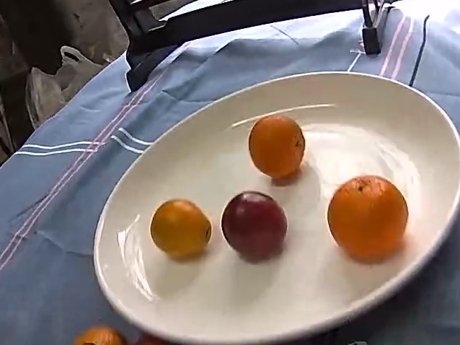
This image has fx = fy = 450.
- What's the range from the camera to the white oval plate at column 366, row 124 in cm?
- 31.8 cm
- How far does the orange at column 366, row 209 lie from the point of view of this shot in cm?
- 22.5 cm
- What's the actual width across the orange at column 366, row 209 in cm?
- 4.4 cm
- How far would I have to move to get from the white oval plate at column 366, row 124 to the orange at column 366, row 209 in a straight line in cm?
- 12.1 cm
